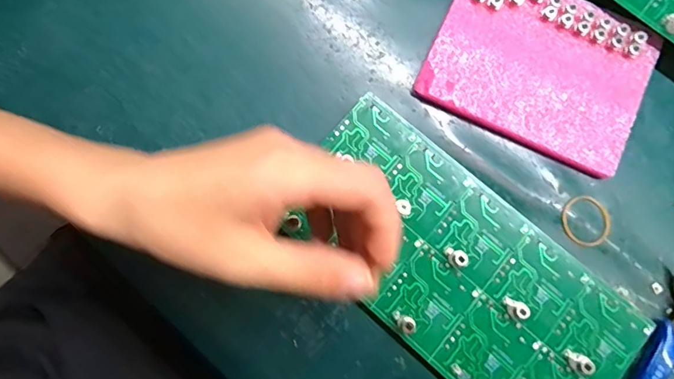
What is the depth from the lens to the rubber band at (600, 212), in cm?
29.7
